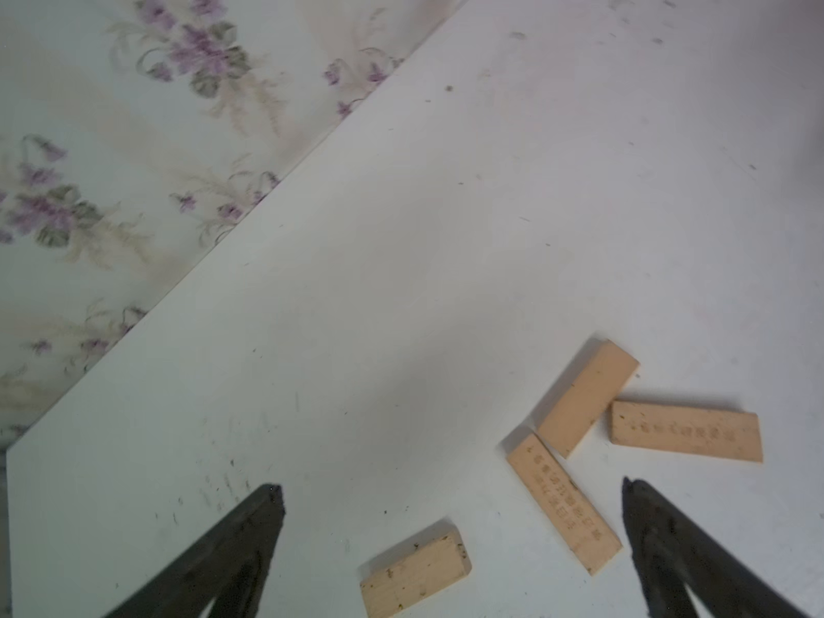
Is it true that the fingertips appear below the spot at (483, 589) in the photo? no
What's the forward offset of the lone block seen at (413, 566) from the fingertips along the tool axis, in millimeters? 68
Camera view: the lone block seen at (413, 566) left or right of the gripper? left
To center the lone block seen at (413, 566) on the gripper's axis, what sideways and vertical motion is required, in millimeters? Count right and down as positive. [-28, 158]
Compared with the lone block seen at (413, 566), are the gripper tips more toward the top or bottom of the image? top
